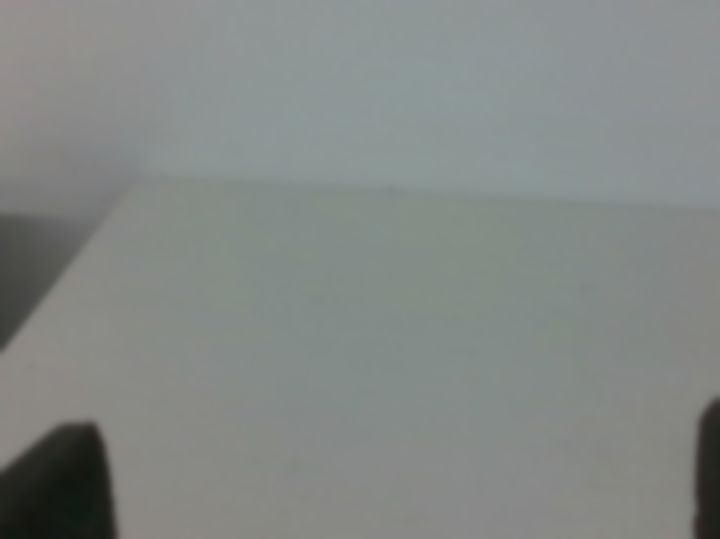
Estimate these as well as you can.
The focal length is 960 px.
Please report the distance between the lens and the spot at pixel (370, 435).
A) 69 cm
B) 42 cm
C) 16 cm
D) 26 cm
B)
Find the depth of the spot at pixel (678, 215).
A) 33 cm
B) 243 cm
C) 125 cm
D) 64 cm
D)
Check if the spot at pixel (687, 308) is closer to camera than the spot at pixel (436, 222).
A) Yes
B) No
A)
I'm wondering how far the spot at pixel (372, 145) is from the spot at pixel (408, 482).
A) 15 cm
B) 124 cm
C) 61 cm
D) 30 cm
D)
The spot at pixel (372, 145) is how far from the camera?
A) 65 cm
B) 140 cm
A)
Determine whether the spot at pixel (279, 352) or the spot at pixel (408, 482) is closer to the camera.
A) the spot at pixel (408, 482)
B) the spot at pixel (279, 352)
A)
